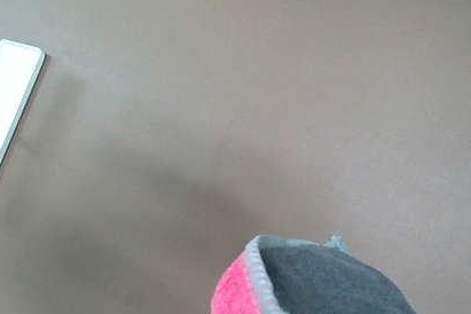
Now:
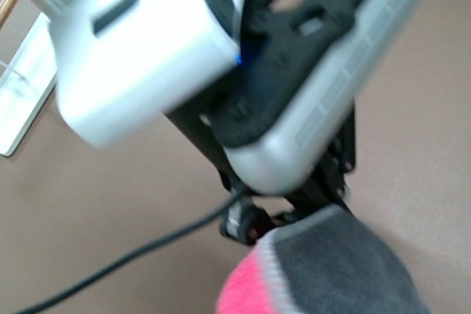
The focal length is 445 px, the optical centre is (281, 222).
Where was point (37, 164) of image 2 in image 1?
[16, 192]
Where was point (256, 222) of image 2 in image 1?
moved
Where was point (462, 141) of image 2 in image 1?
[401, 118]
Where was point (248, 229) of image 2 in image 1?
moved
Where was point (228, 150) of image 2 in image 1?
moved
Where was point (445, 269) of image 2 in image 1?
[399, 239]
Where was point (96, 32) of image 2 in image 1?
moved
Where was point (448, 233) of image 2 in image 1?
[398, 205]
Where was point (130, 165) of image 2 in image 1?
[102, 182]
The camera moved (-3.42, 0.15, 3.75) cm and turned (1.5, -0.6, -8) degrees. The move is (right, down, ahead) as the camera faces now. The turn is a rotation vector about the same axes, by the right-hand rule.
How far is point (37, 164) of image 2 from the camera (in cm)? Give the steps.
Match in image 1: (16, 192)
Lens distortion: small
Corrected for the turn = (16, 192) rotated by (-1.5, 0.6, 8) degrees = (29, 168)
Shift in x = 29 − 37 = -8 px, too small to triangulate
Depth by eye ≈ 65.9 cm
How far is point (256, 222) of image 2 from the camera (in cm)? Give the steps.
Match in image 1: it moved, so can't triangulate
Depth by eye ≈ 27.8 cm
